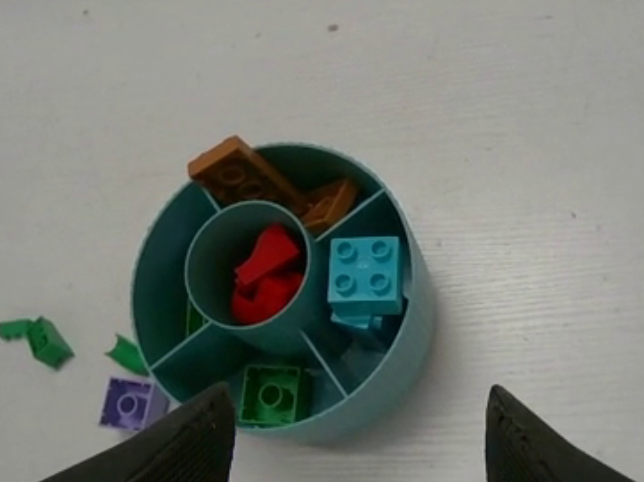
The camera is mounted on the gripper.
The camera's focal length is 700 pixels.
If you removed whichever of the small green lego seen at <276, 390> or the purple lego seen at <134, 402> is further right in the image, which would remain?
the purple lego
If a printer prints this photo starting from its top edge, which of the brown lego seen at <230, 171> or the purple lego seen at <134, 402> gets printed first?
the brown lego
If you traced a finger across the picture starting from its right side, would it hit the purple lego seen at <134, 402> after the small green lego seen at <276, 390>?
yes
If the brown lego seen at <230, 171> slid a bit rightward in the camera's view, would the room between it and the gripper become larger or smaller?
smaller
